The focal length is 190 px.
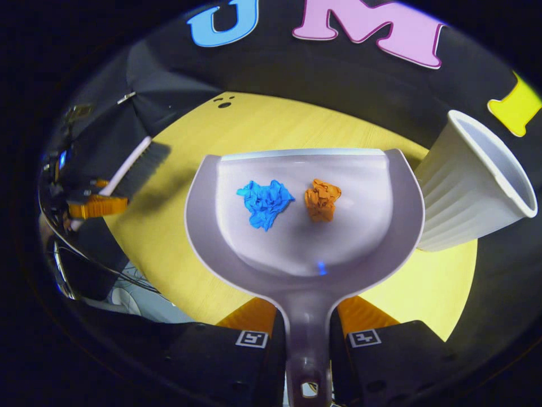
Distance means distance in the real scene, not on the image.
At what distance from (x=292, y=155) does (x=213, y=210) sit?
0.10 m

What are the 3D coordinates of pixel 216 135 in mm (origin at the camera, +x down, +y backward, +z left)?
(-153, -333, 116)

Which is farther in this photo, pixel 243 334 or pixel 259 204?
pixel 259 204

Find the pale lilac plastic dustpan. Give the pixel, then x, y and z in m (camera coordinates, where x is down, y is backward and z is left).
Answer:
(305, 226), at (0.022, -0.153, -0.029)

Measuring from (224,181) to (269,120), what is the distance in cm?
23.6

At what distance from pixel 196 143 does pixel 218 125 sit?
7.2cm

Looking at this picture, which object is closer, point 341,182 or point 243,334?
point 243,334

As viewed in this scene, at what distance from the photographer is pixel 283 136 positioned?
307 mm

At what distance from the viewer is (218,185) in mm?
183

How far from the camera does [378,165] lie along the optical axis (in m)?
0.15

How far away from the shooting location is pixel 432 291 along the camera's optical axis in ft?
0.45

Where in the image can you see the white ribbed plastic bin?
(468, 187)

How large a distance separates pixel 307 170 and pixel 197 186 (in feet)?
0.35

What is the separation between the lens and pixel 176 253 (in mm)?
220

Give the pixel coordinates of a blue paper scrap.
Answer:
(264, 202)

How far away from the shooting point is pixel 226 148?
0.31 meters

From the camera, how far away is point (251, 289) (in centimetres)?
11.5

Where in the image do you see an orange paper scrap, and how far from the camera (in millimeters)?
(322, 199), 156 millimeters

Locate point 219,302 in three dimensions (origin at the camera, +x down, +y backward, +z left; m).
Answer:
(0.134, -0.184, 0.069)

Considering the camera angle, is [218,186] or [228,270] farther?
[218,186]

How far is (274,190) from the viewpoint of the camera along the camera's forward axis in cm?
16.8
